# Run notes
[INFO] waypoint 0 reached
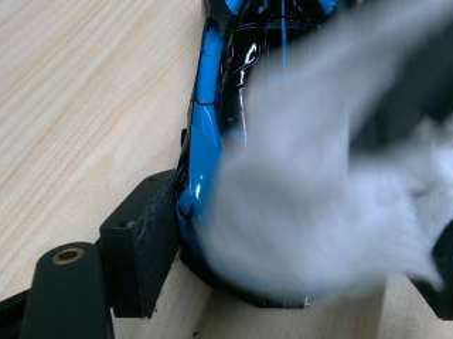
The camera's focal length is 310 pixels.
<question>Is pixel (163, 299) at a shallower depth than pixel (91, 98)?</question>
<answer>yes</answer>
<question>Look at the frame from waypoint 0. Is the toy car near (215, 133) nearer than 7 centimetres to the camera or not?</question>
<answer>no</answer>
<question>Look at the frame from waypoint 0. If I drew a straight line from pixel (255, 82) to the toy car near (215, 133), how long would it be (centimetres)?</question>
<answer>From pixel (255, 82) to the toy car near (215, 133) it is 2.1 centimetres.</answer>
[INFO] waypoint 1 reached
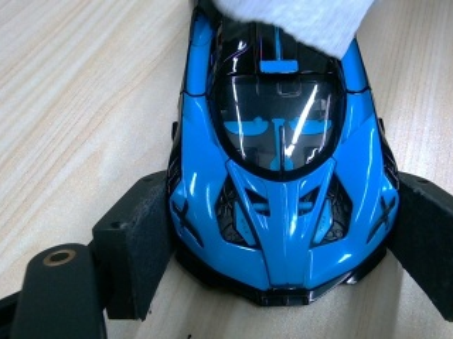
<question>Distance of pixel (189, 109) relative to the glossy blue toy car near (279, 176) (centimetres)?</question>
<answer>The actual distance between the glossy blue toy car near (279, 176) and pixel (189, 109) is close to 3.2 centimetres.</answer>
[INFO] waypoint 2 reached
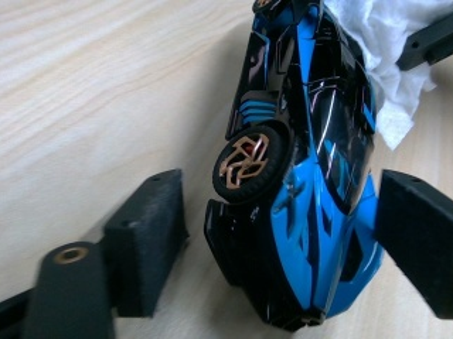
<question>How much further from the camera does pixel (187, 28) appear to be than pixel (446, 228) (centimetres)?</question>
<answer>Subtracting the depth of pixel (446, 228) from that of pixel (187, 28) gives 10.0 centimetres.</answer>
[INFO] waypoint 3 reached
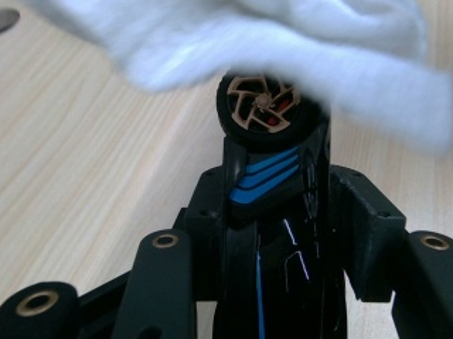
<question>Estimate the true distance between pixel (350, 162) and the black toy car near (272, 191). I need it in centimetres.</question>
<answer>The segment joining pixel (350, 162) and the black toy car near (272, 191) has a length of 12.5 centimetres.</answer>
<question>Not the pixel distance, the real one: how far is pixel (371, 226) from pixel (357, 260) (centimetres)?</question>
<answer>Measured in 3D, the distance from pixel (371, 226) to pixel (357, 260) is 1.1 centimetres.</answer>
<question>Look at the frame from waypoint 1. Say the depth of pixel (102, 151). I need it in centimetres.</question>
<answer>The distance between the lens and pixel (102, 151) is 12.5 centimetres.</answer>
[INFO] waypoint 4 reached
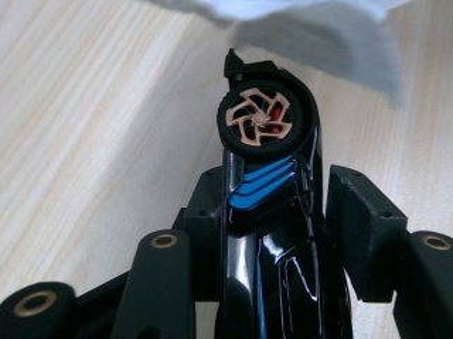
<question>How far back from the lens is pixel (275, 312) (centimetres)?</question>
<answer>The scene depth at pixel (275, 312) is 6.8 centimetres.</answer>
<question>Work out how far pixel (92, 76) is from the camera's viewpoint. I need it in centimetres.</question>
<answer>The distance between the camera and pixel (92, 76) comes out to 16.9 centimetres.</answer>
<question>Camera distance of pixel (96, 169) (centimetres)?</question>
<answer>In camera coordinates, pixel (96, 169) has a depth of 14.9 centimetres.</answer>
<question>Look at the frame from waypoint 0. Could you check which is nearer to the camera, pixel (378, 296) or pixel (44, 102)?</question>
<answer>Comparing how far pixel (378, 296) and pixel (44, 102) are from the camera, the nearer is pixel (378, 296).</answer>
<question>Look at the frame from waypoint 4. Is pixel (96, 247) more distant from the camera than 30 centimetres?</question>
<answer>no</answer>
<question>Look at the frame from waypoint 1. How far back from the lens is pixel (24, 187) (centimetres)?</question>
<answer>The estimated depth of pixel (24, 187) from the camera is 12.1 centimetres.</answer>
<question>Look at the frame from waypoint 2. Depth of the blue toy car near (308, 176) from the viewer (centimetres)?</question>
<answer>The distance from the camera to the blue toy car near (308, 176) is 7.0 centimetres.</answer>
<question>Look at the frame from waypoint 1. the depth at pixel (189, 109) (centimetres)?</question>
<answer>The depth of pixel (189, 109) is 8.9 centimetres.</answer>
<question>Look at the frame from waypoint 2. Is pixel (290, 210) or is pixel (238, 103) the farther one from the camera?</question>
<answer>Seen from the camera, of pixel (290, 210) and pixel (238, 103) the further one is pixel (238, 103).</answer>
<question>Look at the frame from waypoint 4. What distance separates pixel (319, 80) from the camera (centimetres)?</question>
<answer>The estimated depth of pixel (319, 80) from the camera is 16.0 centimetres.</answer>
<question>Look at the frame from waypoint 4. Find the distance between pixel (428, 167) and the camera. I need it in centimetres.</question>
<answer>As far as I can tell, pixel (428, 167) is 13.8 centimetres from the camera.</answer>
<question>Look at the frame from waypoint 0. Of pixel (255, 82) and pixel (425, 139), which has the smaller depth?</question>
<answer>Of pixel (255, 82) and pixel (425, 139), nearest the camera position is pixel (425, 139).</answer>
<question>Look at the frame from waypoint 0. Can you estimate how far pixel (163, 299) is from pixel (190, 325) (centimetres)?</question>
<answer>The direct distance between pixel (190, 325) and pixel (163, 299) works out to 1.2 centimetres.</answer>
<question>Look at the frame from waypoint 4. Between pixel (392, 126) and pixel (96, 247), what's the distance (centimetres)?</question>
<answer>Taking depth into account, pixel (392, 126) and pixel (96, 247) are 14.9 centimetres apart.</answer>
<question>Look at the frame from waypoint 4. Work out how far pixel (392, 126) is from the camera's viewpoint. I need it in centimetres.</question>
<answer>Looking through the camera, pixel (392, 126) is about 14.7 centimetres away.</answer>
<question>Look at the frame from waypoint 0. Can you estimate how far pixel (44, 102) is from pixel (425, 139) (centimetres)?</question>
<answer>The segment joining pixel (425, 139) and pixel (44, 102) has a length of 15.1 centimetres.</answer>
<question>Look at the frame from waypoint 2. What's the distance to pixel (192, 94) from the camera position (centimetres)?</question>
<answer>The distance between the camera and pixel (192, 94) comes out to 14.1 centimetres.</answer>
